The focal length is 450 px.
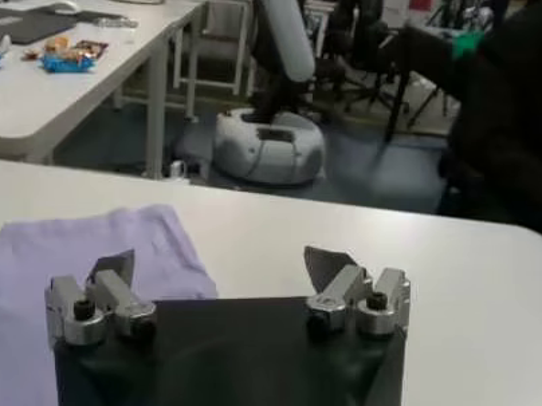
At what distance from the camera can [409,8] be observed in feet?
15.603

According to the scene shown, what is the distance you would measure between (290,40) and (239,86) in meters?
1.803

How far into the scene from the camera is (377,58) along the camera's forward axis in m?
3.464

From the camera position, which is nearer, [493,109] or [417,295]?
[417,295]

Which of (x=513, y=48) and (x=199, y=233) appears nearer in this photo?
(x=199, y=233)

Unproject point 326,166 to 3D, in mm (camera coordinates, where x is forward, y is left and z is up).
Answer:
(2626, -317, 212)

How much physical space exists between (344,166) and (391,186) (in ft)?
0.992

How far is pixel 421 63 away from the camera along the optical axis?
2.555 m

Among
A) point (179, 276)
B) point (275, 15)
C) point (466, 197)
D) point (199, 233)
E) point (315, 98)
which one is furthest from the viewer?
point (315, 98)

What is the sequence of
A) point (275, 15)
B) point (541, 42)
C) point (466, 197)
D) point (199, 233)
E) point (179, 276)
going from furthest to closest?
point (275, 15), point (466, 197), point (541, 42), point (199, 233), point (179, 276)

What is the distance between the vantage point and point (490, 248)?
0.449m

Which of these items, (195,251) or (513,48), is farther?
(513,48)

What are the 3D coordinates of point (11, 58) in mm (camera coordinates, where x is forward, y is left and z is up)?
(828, 515, 287)

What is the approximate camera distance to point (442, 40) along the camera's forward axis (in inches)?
90.84

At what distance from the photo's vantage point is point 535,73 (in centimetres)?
94.7

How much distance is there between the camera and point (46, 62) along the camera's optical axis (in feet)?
2.583

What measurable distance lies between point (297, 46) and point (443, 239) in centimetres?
172.6

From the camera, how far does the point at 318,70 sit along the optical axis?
325.1 centimetres

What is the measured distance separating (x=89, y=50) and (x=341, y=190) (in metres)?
1.673

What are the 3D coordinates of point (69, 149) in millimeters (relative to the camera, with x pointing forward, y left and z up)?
(2345, 1111, 294)

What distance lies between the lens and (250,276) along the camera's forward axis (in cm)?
35.5

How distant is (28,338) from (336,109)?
3.424 metres

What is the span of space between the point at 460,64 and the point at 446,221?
191.4cm
